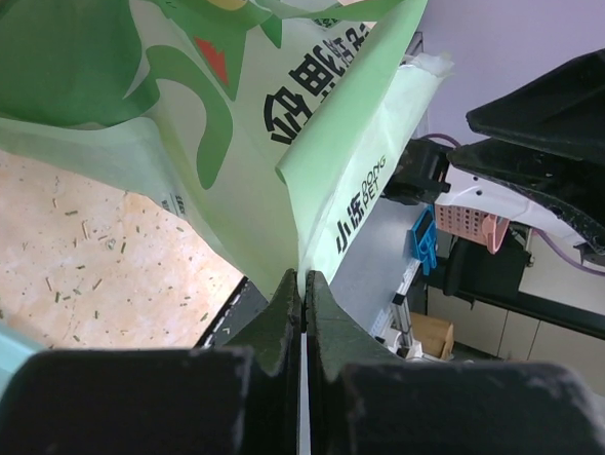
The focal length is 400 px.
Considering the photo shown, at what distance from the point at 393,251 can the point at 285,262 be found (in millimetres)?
782

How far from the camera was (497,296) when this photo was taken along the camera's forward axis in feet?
11.87

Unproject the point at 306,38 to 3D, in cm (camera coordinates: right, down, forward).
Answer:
(0.1, -7.7, 16.3)

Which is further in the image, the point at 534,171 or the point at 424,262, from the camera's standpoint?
the point at 424,262

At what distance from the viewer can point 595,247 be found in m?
0.26

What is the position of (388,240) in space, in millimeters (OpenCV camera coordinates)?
(184, 29, 861)

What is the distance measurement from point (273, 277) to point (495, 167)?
187mm

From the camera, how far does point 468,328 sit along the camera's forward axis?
13.697ft

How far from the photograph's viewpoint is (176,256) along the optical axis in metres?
0.38

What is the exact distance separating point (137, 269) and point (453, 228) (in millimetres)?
935

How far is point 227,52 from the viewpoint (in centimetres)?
16.6

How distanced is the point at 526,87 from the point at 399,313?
0.79 m

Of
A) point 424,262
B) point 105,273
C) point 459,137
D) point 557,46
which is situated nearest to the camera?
point 105,273

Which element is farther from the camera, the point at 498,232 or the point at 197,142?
the point at 498,232

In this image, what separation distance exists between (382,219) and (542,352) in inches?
148.01

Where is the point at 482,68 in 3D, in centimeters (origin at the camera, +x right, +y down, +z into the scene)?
(33.5, -29.6, 74.0)

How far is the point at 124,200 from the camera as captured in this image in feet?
1.05

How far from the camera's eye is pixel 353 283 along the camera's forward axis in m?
0.76

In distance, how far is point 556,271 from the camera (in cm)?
356.9

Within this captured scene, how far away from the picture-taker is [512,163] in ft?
0.88

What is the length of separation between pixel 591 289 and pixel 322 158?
414.0 cm

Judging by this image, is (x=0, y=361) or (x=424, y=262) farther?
(x=424, y=262)

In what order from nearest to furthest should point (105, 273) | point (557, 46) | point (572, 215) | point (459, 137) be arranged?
point (572, 215) → point (105, 273) → point (557, 46) → point (459, 137)
